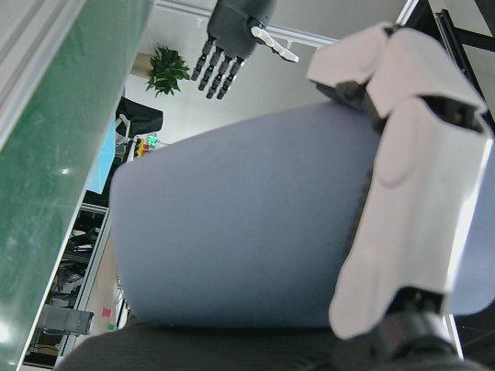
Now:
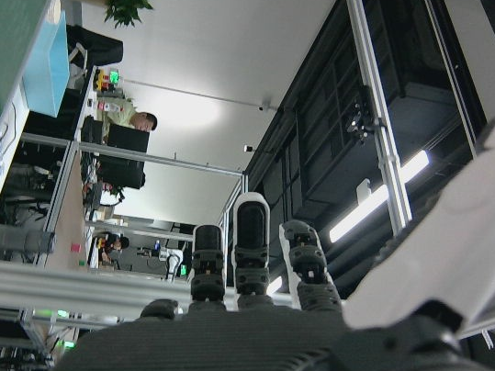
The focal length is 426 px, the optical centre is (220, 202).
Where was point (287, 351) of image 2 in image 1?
on the gripper
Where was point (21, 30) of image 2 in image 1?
[86, 160]
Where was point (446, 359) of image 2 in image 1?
on the gripper
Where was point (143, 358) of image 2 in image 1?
on the gripper
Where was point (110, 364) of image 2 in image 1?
on the gripper
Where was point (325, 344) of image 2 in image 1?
on the gripper
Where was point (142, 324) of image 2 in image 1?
on the gripper
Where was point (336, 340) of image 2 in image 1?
on the gripper
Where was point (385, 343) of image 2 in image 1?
on the gripper
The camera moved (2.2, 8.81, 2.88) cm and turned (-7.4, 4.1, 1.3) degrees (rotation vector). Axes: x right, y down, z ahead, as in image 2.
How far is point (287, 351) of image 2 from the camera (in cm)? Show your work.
Match in image 1: it moves with the camera, so can't triangulate
Depth by eye: about 11.6 cm
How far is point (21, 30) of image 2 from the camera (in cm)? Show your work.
Match in image 1: (86, 160)
Lens distortion: small
With the camera's turn undone = (86, 160) rotated by (7.4, -4.1, -1.3) degrees = (47, 105)
Parallax in y = 105 - 30 = 75 px
Pixels from centre = 105 - 202 = -97 px
Depth = (focal length * move down - pixels from centre * move ahead) / parallax = (426 * 8.81 - (-97) * 2.88) / 75 = (3753.06 - (-279.36)) / 75 = 4032.42 / 75 = 53.8 cm
